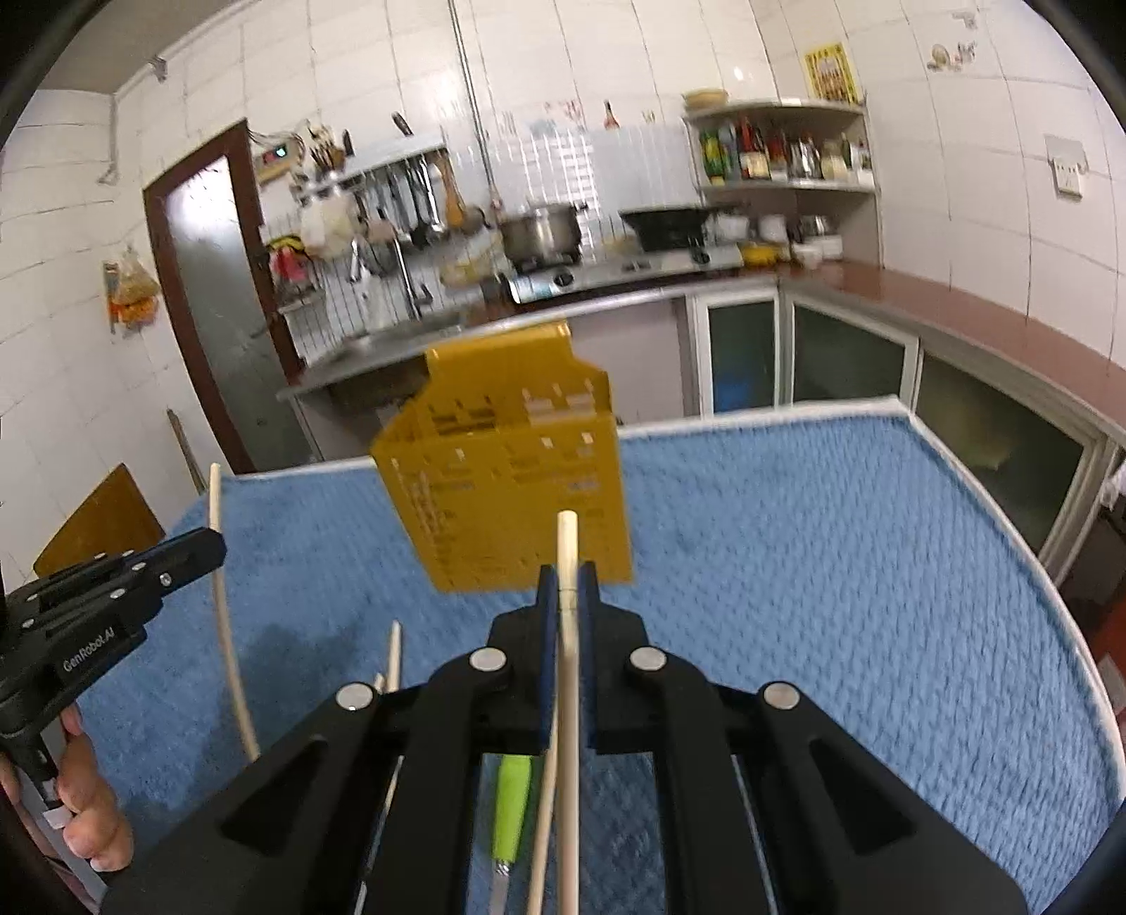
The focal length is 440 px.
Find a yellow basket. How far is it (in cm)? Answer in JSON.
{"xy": [510, 436], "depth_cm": 24.1}
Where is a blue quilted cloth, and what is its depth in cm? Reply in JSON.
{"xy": [827, 557], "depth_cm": 27.1}
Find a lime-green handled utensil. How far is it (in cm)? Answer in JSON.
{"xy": [514, 780], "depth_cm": 17.8}
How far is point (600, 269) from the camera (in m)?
1.113
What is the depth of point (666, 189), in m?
1.459
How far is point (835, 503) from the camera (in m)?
0.314
